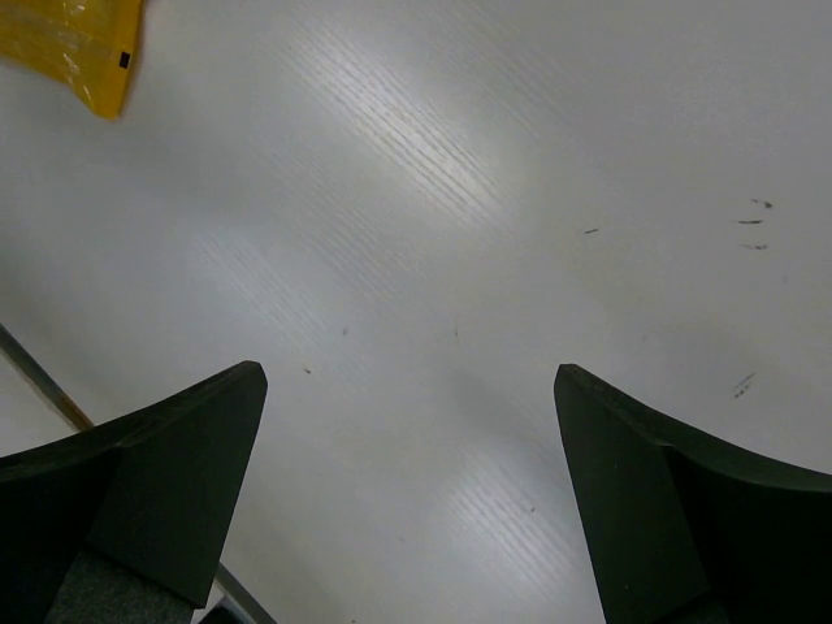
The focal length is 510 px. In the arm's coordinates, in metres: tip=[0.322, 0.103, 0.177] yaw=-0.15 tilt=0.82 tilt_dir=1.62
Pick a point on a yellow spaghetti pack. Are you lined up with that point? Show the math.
Yellow spaghetti pack: at (79, 42)
Going straight down, the gripper lands at: (475, 321)
Offset right in the picture ≈ -0.249 m
Offset up in the picture ≈ 0.176 m
Picture right, in the arm's axes = (cos(yaw), sin(yaw)) = (cos(-0.15), sin(-0.15)) = (0.989, -0.149)
Picture up, in the arm's axes = (-sin(yaw), cos(yaw)) = (0.149, 0.989)
Move = offset right × picture right + offset up × picture up = -0.249 × (0.989, -0.149) + 0.176 × (0.149, 0.989) = (-0.220, 0.211) m
Goal = tip + move = (0.322, 0.103) + (-0.220, 0.211) = (0.102, 0.314) m
Distance to move = √((-0.220)² + 0.211²) = 0.305 m
Lined up (within 0.02 m)? 0.305 ≥ 0.02, so no
